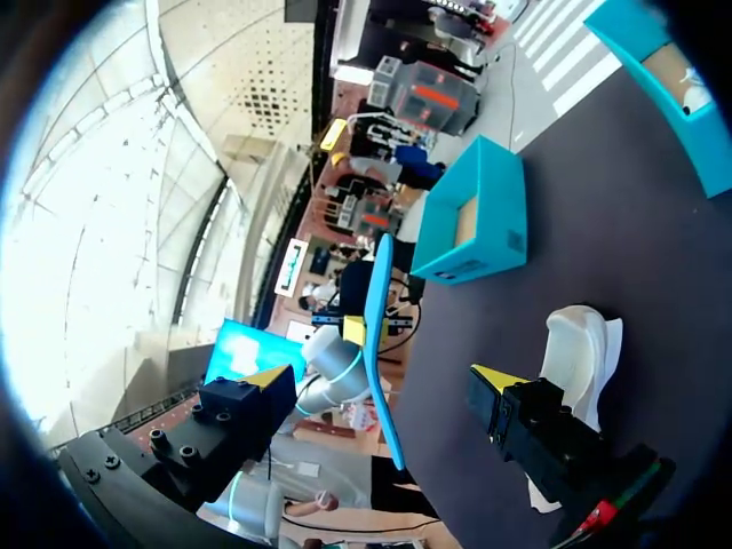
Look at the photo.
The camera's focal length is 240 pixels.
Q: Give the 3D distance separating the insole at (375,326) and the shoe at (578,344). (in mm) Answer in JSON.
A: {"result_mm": 236}
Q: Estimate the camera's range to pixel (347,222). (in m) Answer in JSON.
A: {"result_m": 5.609}
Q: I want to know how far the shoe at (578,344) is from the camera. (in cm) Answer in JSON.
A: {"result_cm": 20.5}
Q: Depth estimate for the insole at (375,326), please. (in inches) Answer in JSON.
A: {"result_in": 7.8}
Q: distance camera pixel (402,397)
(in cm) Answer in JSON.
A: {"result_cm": 90.0}
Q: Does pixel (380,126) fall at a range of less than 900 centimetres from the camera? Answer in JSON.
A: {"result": true}
